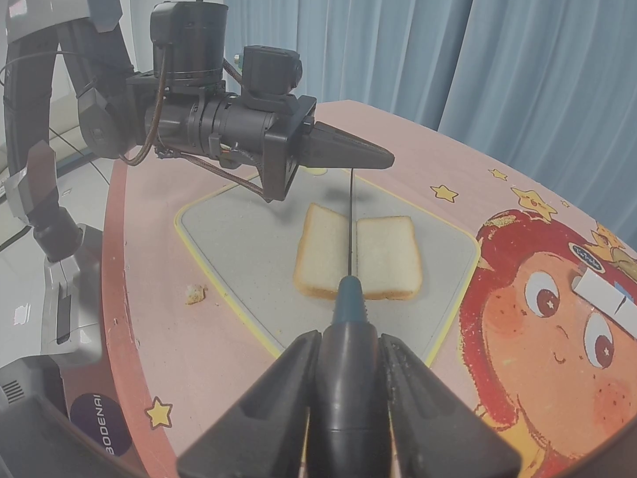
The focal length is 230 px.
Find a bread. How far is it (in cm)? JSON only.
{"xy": [382, 254], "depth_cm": 17.7}
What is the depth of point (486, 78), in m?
0.71
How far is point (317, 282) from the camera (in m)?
0.15
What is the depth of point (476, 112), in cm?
80.2
